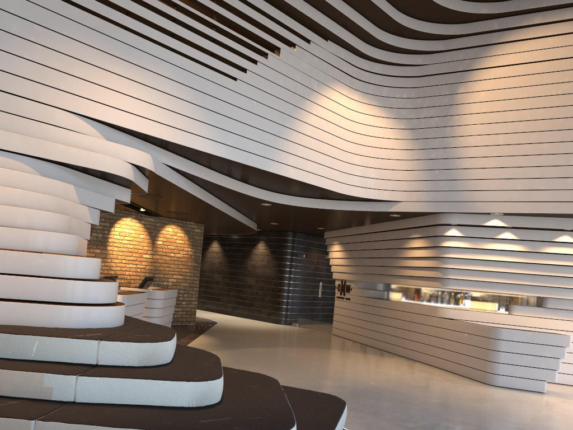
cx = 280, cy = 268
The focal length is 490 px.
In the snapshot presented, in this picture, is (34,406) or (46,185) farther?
(46,185)

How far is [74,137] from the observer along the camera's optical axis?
16.4 ft

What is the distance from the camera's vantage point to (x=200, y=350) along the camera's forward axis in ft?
13.7

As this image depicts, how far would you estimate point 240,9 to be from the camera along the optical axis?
6520 millimetres

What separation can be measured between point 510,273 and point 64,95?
724cm

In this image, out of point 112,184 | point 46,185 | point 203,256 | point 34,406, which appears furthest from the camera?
point 203,256

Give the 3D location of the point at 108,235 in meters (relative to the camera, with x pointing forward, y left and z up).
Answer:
(10.65, 3.71, 0.70)

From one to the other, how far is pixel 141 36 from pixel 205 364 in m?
3.98

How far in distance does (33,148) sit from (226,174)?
3.32 metres

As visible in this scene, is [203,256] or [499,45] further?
[203,256]

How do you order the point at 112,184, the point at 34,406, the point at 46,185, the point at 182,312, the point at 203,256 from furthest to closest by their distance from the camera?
the point at 203,256 → the point at 182,312 → the point at 112,184 → the point at 46,185 → the point at 34,406

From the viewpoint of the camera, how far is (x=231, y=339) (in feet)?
33.9

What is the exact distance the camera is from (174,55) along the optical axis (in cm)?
579

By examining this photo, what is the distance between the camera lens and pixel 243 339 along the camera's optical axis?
10410 mm

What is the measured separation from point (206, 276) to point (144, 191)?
1030cm

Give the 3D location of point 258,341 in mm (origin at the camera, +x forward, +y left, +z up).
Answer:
(10268, 469, -1527)

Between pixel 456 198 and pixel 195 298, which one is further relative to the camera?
pixel 195 298

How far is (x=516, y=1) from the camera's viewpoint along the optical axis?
7534mm

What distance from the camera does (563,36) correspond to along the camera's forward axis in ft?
24.3

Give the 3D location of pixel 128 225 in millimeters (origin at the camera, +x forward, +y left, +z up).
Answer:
(10975, 3377, 957)

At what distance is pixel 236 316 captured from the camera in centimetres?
1541

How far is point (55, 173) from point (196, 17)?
8.99 feet

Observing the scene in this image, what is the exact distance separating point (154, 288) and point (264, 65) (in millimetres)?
5794
